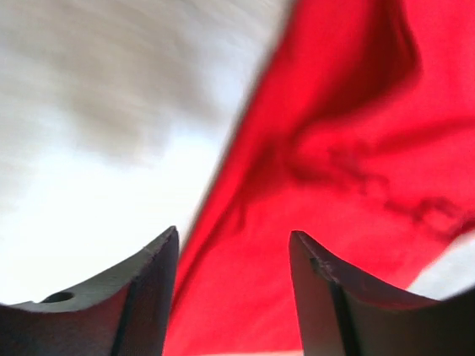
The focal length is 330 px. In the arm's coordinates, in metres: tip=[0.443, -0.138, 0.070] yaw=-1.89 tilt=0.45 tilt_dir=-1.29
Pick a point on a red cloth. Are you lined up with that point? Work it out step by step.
Red cloth: pixel (373, 143)
Going straight down, the gripper lands at: (204, 177)
Error right in the picture ≈ 0.109 m
Error up in the picture ≈ 0.005 m
Picture right, in the arm's axes = (cos(yaw), sin(yaw)) = (cos(-1.89), sin(-1.89)) = (-0.314, -0.949)
Picture up, in the arm's axes = (-sin(yaw), cos(yaw)) = (0.949, -0.314)
Move = error right × picture right + error up × picture up = 0.109 × (-0.314, -0.949) + 0.005 × (0.949, -0.314) = (-0.029, -0.105) m
New position = tip + move = (0.443, -0.138) + (-0.029, -0.105) = (0.414, -0.243) m
Distance to move = √((-0.029)² + (-0.105)²) = 0.109 m
Lined up (within 0.02 m)? 0.109 ≥ 0.02, so no
